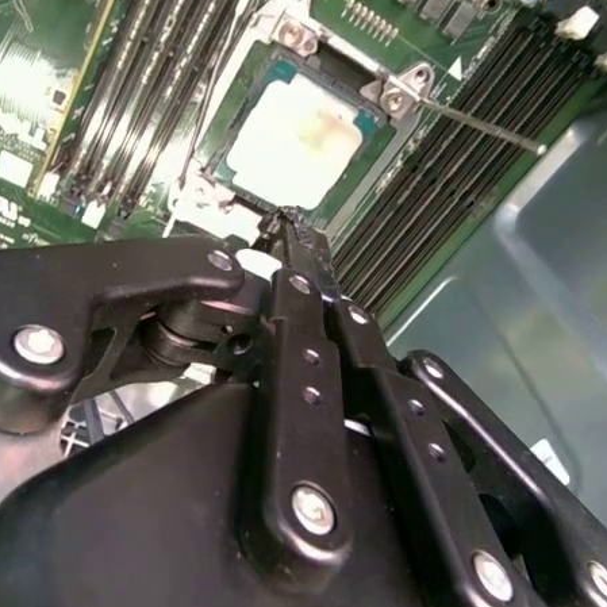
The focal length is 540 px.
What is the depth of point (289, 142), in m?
0.210
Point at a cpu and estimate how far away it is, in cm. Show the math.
Pixel: (303, 141)
Endpoints: (262, 197), (327, 94)
Size in the image = √((327 − 262)² + (197 − 94)²) = 122 px
Real size ≈ 4.8 cm
Distance from the camera = focal length × real size / size in the image = 540 × 4.8 / 122 = 21.2 cm
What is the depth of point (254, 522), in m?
0.064
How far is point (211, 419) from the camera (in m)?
0.082
